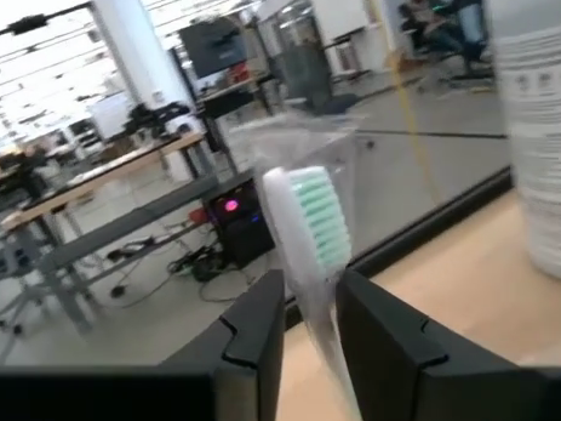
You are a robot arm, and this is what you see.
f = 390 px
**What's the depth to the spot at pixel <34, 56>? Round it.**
4.0 meters

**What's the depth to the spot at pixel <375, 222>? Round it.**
2.4 meters

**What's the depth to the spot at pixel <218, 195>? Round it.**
2.4 meters

